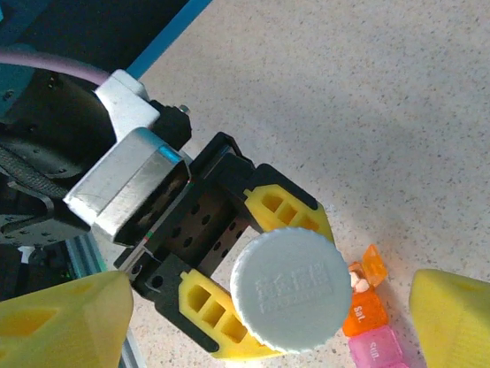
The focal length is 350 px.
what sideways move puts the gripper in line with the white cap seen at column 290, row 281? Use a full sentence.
The left/right gap between the gripper fingers and the white cap seen at column 290, row 281 measures 7 millimetres right.
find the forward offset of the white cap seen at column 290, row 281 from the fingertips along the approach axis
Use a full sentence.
Moving straight along its axis, the tool tip reaches the level of the white cap seen at column 290, row 281 after 18 millimetres.
